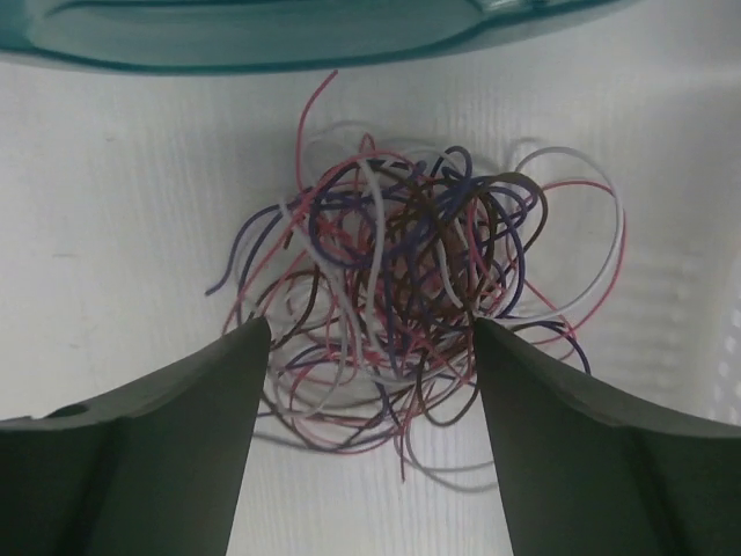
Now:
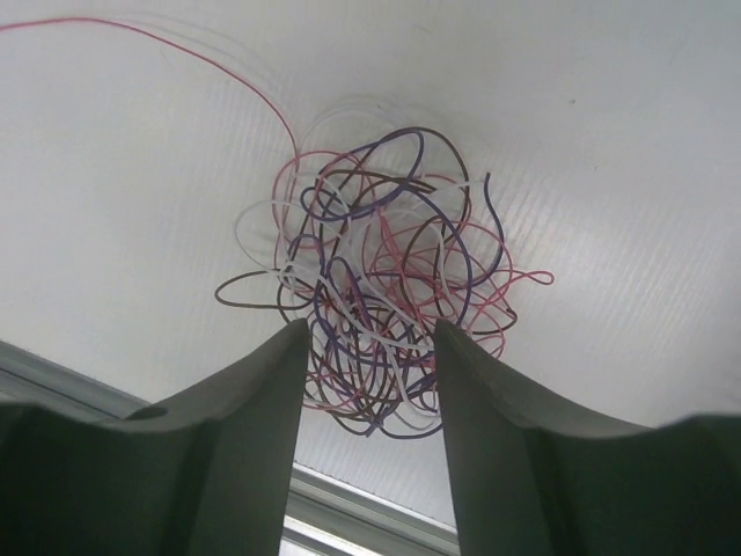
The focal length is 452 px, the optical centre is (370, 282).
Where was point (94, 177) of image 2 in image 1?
out of view
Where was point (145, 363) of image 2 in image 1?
out of view
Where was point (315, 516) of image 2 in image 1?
out of view
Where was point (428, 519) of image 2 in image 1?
out of view
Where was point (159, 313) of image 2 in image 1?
out of view
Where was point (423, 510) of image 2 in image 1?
out of view
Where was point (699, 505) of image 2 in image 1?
on the gripper
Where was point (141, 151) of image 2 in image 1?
out of view
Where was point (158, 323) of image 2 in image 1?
out of view
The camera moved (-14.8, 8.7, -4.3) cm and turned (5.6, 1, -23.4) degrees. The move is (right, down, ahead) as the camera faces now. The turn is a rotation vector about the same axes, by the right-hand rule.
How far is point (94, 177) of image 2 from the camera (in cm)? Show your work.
In image 1: out of view, so can't triangulate
Depth ≈ 27.2 cm
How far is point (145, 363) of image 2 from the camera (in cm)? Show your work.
In image 1: out of view, so can't triangulate
Depth ≈ 29.3 cm
